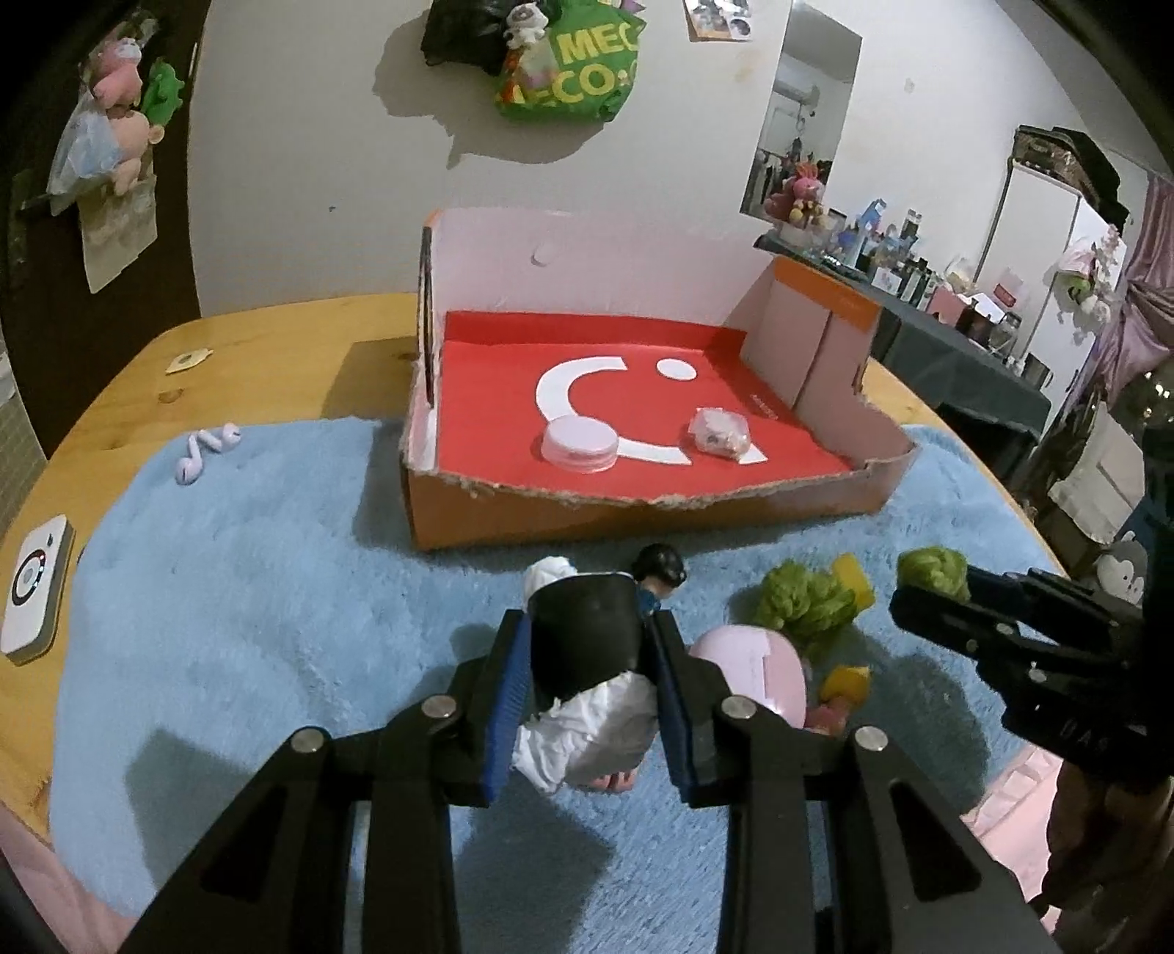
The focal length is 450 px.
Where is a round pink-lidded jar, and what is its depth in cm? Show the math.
Position in the image: (578, 442)
Edge pixels: (542, 436), (618, 452)
Size in pixels = √((618 - 542)² + (452 - 436)²) = 78 px
Physical size ≈ 3.9 cm
Distance = focal length · physical size / size in pixels = 450 · 3.9 / 78 = 22.5 cm
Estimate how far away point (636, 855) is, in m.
0.11
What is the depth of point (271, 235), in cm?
91.3
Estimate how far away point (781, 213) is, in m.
1.13
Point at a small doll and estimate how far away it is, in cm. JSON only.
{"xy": [662, 568], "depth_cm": 17.6}
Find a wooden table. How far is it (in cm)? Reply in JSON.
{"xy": [295, 343], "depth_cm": 32.2}
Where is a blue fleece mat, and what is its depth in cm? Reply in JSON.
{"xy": [257, 586], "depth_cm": 15.3}
